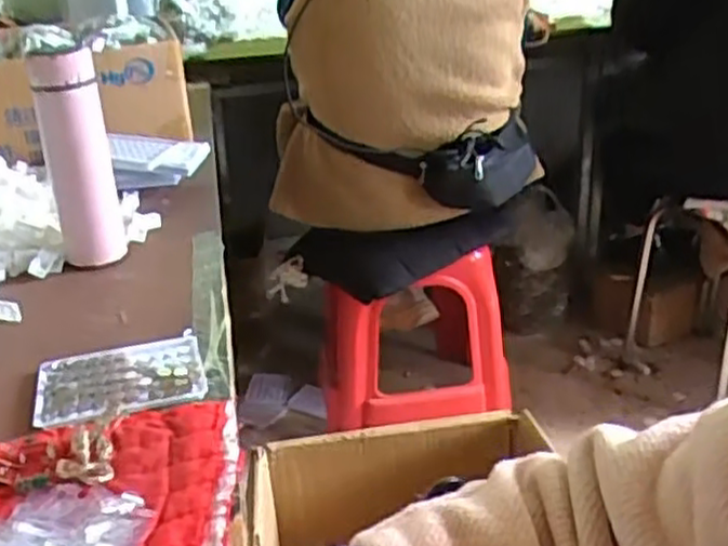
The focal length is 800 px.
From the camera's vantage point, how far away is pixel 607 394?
1.763 m

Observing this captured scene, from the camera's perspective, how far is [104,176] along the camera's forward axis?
88.1cm

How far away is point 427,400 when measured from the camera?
1552mm

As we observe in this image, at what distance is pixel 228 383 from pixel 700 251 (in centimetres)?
158.7

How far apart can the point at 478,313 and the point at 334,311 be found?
32.4 centimetres

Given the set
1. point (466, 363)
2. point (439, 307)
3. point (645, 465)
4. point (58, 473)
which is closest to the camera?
point (645, 465)

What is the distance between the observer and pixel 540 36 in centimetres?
183.6

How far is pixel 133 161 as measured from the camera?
3.363 ft

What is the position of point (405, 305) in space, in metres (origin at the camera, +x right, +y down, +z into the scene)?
(0.086, 0.068, 1.672)

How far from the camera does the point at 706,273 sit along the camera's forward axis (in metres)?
1.916

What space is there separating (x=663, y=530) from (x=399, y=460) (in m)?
0.622

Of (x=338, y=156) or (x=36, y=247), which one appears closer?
(x=36, y=247)

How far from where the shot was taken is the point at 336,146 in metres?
1.356

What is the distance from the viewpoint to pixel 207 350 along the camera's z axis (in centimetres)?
69.8

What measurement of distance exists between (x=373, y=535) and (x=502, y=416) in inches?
24.10

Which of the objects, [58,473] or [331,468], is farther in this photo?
[331,468]

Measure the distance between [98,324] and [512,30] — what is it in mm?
929

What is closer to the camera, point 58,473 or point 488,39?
point 58,473

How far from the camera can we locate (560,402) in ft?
5.747

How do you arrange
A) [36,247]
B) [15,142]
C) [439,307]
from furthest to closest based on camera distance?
[439,307] → [15,142] → [36,247]

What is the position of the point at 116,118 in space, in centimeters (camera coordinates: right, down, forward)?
(-38.0, -23.7, 120.9)

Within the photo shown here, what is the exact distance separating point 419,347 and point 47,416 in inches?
54.25

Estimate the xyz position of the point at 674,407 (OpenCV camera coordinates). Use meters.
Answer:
(0.673, 0.291, 1.745)
